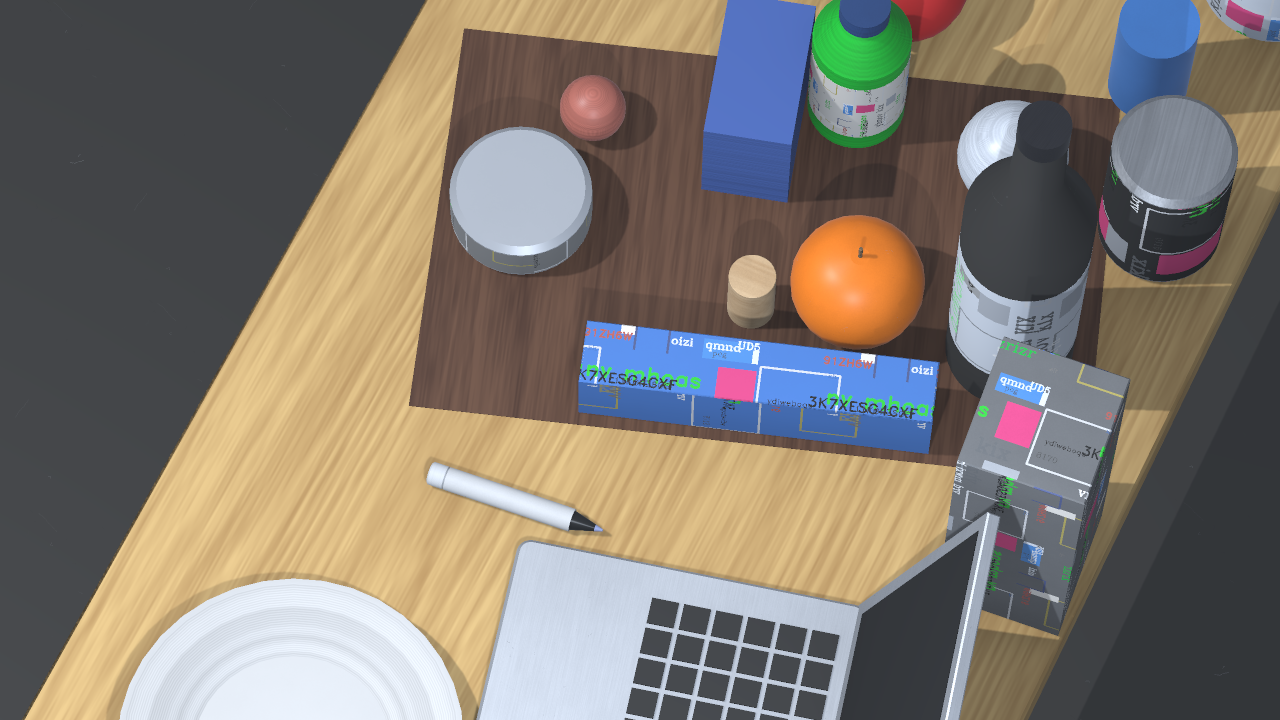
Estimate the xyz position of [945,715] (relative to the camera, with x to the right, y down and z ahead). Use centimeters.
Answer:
(16.6, 19.4, 319.0)

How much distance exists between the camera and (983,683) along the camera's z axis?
3.396 metres

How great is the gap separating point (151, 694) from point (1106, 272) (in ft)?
2.052

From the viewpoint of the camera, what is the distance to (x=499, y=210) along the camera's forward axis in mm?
3477

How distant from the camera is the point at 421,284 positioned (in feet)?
11.468

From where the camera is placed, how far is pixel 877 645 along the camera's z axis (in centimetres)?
334.3

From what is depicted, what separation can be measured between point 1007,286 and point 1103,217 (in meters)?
0.183

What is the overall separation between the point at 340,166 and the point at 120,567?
28.8 cm

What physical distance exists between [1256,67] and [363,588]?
636 millimetres

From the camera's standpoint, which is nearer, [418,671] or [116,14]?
[418,671]

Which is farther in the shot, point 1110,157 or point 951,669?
point 1110,157

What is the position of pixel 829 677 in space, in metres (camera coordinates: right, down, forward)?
(0.110, 0.183, 3.383)

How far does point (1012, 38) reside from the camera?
3.565 meters

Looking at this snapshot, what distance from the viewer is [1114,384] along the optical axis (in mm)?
3253

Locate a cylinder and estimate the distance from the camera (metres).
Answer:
(1153, 51), 3.469 metres

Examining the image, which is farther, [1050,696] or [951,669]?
[1050,696]

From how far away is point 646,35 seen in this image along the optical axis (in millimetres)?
3564

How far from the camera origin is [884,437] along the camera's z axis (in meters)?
3.439
